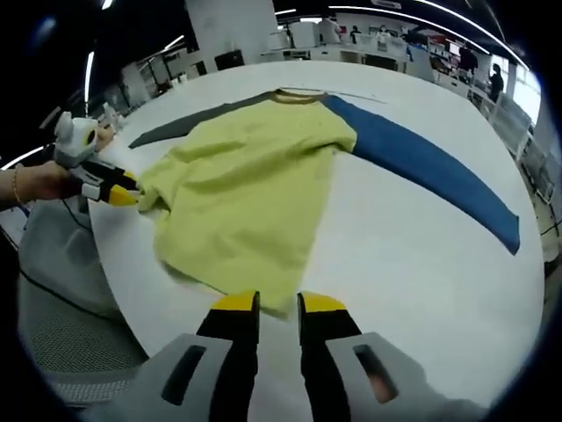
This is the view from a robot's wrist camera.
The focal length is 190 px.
Input: What's the distance from my viewpoint to the surface at [321, 268] (cm)? A rough figure will do. Format: JSON
Output: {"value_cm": 14}
Input: Report the depth value at the surface at [307, 254]. (Unit: cm) A rough figure will do. Format: JSON
Output: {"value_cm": 15}
Input: how far away is the surface at [363, 274] from the surface at [357, 252]
(Unit: cm) A rough figure will do. Format: JSON
Output: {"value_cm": 2}
